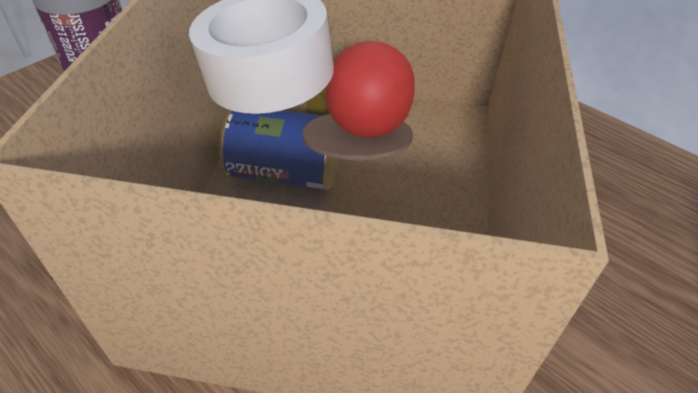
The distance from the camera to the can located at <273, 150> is 0.50m.
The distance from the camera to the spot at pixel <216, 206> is 0.25m.
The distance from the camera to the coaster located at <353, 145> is 0.45m.
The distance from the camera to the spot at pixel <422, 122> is 0.63m.
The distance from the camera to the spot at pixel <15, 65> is 1.90m.
